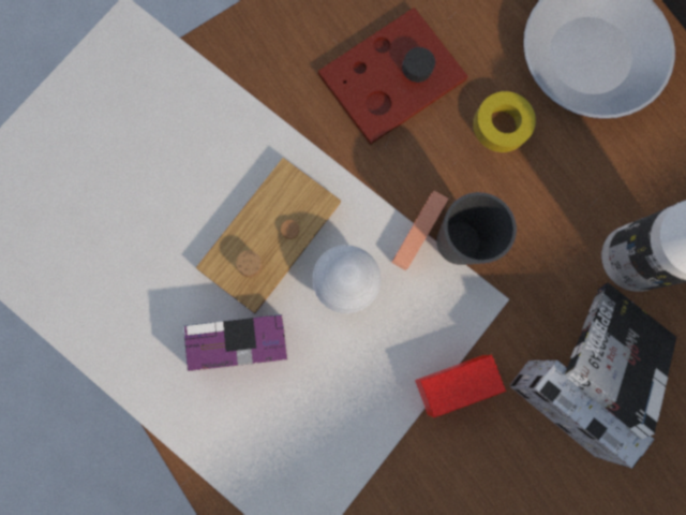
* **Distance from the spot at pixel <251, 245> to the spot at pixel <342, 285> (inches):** 4.4
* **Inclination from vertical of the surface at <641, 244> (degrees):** 0
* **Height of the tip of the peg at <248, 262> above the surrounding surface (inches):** 0.7
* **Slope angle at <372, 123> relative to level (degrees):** 0
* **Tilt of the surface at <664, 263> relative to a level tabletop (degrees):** 89
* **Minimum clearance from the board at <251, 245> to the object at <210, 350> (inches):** 0.2
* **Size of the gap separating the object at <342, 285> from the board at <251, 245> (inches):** 0.9
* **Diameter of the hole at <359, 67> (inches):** 0.6
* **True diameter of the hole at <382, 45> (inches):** 0.7
